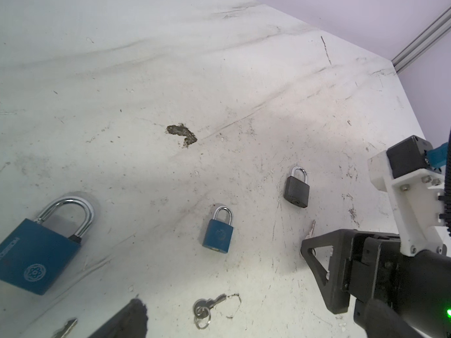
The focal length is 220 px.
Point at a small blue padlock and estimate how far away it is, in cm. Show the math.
Location: (219, 231)
Edges: (208, 225), (232, 231)
Size in pixels = sqrt((232 - 208)^2 + (231 - 225)^2) = 25 px
Real size: about 2.4 cm
Depth = focal length * real size / size in pixels = 220 * 2.4 / 25 = 21.1 cm
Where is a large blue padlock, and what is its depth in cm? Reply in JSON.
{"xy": [27, 262], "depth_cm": 14.2}
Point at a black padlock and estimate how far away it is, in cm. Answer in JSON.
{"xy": [298, 188], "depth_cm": 27.6}
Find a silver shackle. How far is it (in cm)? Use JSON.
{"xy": [67, 200], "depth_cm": 16.8}
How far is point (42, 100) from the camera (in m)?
0.19
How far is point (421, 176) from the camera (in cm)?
17.7
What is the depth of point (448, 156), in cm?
15.5
